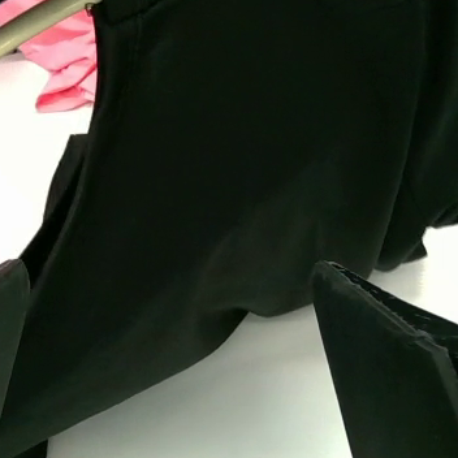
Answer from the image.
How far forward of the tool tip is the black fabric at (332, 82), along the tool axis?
3.5in

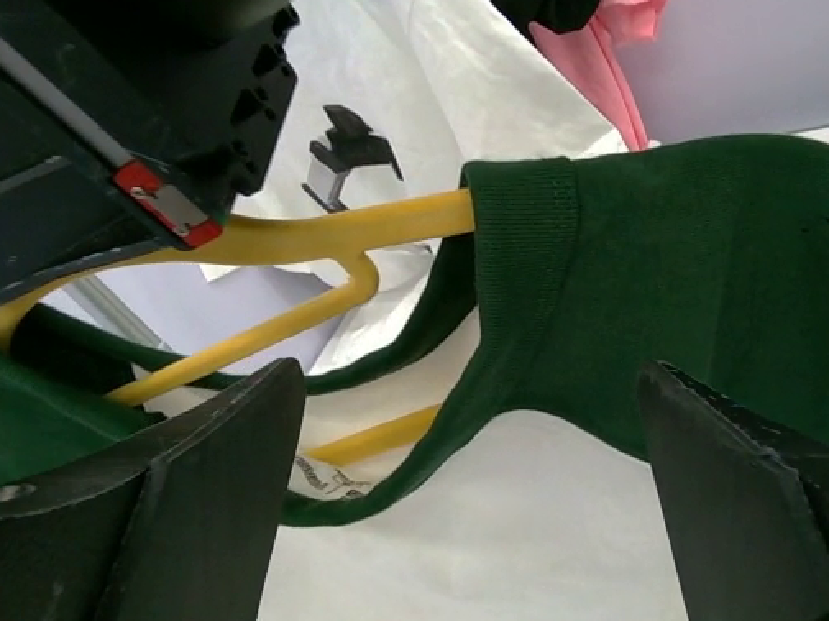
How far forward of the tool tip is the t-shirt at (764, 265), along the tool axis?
1.4in

